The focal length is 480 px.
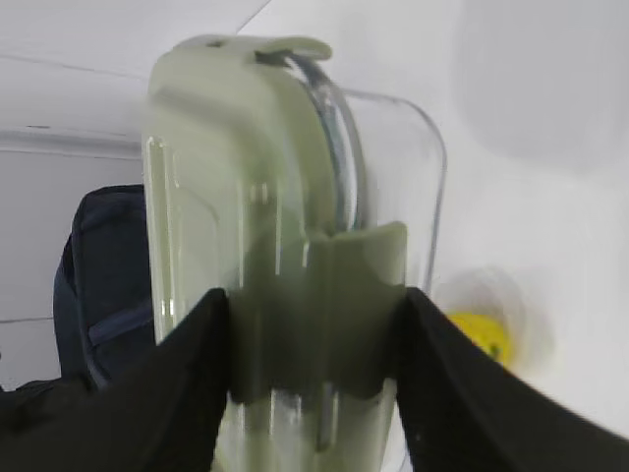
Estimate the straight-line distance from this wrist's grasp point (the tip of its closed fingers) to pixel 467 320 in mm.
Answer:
163

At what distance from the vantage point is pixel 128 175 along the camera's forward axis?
3.755 feet

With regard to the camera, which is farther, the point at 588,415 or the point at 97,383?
the point at 97,383

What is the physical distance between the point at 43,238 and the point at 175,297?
115.1 cm

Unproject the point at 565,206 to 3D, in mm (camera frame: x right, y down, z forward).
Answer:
(124, -5, 242)

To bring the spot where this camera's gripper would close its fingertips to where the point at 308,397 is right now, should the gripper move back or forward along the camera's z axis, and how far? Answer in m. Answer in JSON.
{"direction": "back", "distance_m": 0.028}

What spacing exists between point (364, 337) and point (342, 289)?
0.01 meters

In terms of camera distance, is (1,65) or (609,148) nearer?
(609,148)

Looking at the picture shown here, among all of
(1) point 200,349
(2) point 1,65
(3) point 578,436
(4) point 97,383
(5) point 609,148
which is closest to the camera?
(3) point 578,436

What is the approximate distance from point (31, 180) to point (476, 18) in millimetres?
1082

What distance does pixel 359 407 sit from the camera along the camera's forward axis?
3.87 inches

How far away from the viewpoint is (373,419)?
10.1 centimetres

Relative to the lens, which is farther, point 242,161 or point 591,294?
point 591,294

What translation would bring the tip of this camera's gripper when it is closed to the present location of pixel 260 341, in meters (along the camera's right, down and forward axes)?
(-0.010, 0.000, -0.023)

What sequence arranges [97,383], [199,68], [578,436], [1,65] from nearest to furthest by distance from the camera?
[578,436], [199,68], [97,383], [1,65]

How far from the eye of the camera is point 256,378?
100mm

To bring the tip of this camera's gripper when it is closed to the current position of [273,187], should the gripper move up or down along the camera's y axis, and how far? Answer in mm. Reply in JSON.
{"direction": "up", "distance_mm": 31}

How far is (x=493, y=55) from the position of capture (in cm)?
28.3

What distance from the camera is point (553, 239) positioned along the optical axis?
0.810 ft

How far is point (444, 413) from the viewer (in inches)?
3.12

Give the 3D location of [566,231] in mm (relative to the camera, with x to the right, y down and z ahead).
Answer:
(124, 7, 242)

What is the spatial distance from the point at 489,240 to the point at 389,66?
0.16m

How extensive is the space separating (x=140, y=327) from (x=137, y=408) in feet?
1.08

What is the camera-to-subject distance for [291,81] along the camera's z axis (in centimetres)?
9.8

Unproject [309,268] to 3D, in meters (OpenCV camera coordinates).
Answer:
(-0.001, 0.010, 0.090)

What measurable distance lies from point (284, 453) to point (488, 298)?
21.0 centimetres

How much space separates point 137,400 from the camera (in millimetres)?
72
